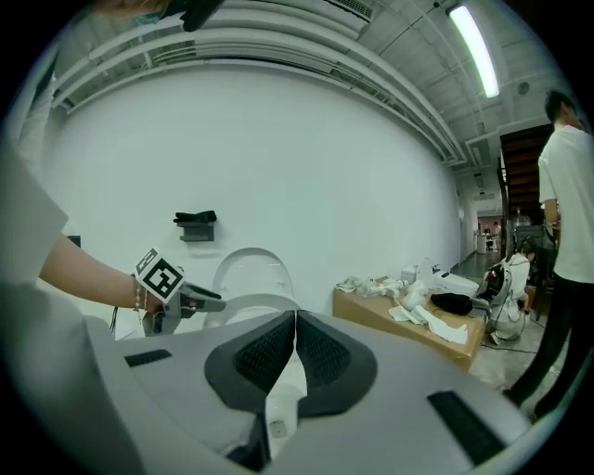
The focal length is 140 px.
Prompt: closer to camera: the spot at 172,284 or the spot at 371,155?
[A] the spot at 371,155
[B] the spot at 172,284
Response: [B] the spot at 172,284

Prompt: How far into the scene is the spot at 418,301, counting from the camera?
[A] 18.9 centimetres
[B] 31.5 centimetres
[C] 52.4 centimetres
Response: [C] 52.4 centimetres

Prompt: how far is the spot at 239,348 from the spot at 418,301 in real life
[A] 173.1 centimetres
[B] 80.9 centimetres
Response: [B] 80.9 centimetres

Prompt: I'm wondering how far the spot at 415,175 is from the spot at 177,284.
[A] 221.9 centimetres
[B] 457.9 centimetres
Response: [A] 221.9 centimetres

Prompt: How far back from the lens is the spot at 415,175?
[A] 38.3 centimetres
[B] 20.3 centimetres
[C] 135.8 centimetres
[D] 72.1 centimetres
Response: [C] 135.8 centimetres

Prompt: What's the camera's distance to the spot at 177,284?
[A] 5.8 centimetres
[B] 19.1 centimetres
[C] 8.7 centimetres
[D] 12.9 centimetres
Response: [B] 19.1 centimetres

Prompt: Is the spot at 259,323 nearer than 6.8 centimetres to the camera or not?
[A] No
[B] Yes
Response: [A] No

